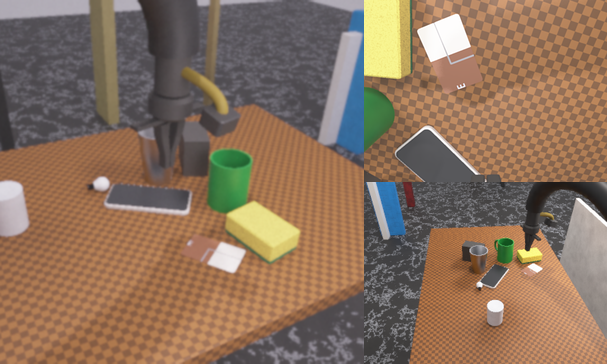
What's the camera's distance to pixel (x=475, y=0)? Round it. Tell me briefly.
=> Depth: 20 centimeters.
Work out whether pixel (x=589, y=43) or the sponge seen at (x=380, y=35) is the more distant one. Tell me briefly.
=> The more distant is pixel (x=589, y=43).
How far is the sponge seen at (x=380, y=35) from the card seen at (x=450, y=54)? Round it. Tell me briefly.
=> Around 8 centimeters.
